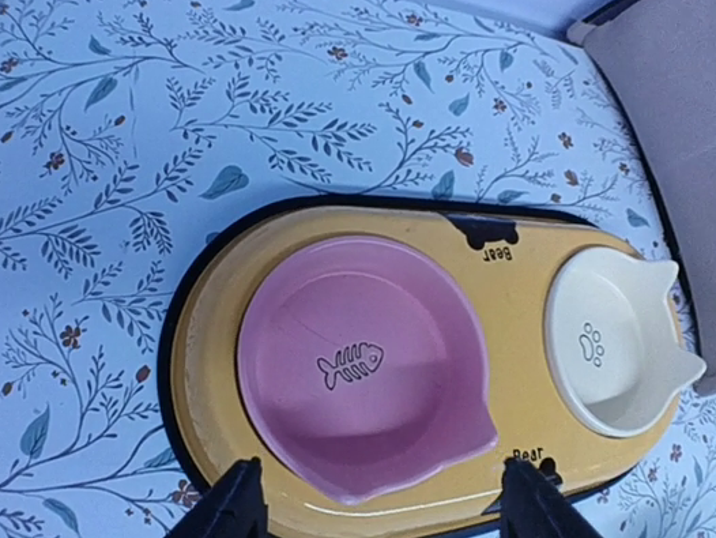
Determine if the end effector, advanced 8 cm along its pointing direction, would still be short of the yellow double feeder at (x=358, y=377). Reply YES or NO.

YES

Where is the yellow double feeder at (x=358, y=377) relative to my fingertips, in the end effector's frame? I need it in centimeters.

Left by 1.3 cm, down by 7.8 cm, forward by 12.5 cm

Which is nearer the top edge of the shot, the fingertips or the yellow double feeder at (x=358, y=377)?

The yellow double feeder at (x=358, y=377)

